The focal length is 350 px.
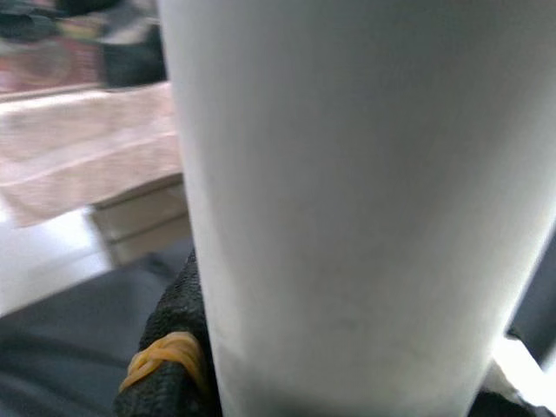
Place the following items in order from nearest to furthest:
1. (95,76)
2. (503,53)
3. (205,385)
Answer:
(503,53) < (205,385) < (95,76)

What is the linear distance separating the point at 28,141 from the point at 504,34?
74.7 centimetres

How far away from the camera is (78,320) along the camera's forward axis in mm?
225

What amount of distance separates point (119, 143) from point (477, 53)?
77.9 centimetres

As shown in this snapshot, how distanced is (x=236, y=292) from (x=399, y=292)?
0.076ft

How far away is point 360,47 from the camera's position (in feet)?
0.12

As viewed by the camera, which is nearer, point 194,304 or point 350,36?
point 350,36

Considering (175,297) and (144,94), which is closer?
(175,297)

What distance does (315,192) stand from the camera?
1.68 inches

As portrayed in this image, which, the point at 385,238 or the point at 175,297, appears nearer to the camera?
the point at 385,238

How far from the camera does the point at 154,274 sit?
0.867 feet

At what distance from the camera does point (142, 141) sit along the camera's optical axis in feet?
2.47

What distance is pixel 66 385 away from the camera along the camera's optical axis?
18.8 cm

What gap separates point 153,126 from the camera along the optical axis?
29.72 inches

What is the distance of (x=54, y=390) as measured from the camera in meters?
0.19

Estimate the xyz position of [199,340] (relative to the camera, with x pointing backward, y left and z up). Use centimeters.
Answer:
(-6.1, 1.3, -2.4)

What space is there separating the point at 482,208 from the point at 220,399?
53 millimetres

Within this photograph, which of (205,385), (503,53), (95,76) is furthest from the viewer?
(95,76)

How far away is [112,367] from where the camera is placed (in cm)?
19.9

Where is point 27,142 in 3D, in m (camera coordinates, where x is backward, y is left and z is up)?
(-0.617, 0.436, 0.108)

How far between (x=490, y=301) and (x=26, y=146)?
74.6 cm

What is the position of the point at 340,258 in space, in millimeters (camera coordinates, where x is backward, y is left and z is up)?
(-45, -8, -7)

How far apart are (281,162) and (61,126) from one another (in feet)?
2.39
